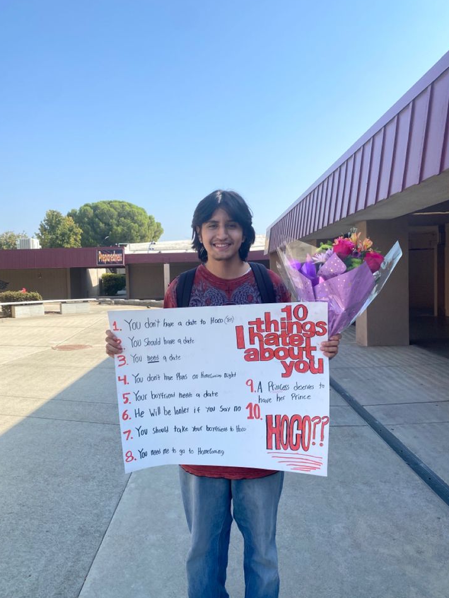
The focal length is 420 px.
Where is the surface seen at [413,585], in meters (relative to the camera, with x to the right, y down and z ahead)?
(0.94, 1.43, 2.08)

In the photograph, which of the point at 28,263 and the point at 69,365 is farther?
the point at 28,263

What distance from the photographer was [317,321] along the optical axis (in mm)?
1688

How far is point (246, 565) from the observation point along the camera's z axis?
171cm

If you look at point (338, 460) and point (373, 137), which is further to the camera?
point (373, 137)

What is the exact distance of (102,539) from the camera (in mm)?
2470

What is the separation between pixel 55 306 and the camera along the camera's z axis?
23483 mm

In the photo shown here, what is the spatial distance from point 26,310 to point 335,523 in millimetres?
16987

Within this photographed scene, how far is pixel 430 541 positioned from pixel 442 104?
3.65m

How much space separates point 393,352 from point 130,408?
6838 mm

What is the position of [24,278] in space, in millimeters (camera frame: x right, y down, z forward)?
(-13999, -1458, 29258)

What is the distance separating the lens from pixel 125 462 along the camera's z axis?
5.96ft

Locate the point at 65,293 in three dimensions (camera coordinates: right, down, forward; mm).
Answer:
(-11239, -354, 29440)

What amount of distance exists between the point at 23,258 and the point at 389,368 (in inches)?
994

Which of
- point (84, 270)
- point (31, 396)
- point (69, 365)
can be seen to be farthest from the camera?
point (84, 270)

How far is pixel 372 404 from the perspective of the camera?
16.0ft

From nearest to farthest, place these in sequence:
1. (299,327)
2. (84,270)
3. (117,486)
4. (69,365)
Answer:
1. (299,327)
2. (117,486)
3. (69,365)
4. (84,270)

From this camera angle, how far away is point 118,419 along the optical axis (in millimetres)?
4715

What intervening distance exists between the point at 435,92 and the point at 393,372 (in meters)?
3.84

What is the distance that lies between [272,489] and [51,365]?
655cm

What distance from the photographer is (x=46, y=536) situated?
2499 mm

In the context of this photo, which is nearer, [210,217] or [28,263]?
[210,217]

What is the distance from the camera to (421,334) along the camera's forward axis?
31.8 feet
